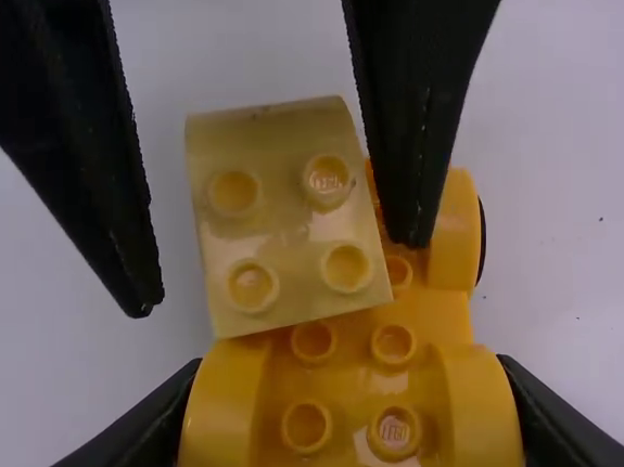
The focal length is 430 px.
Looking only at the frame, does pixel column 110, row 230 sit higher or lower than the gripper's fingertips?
Pixel column 110, row 230 is higher in the frame.

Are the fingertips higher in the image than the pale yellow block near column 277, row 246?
No.

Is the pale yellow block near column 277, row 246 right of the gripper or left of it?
Left, no doubt.

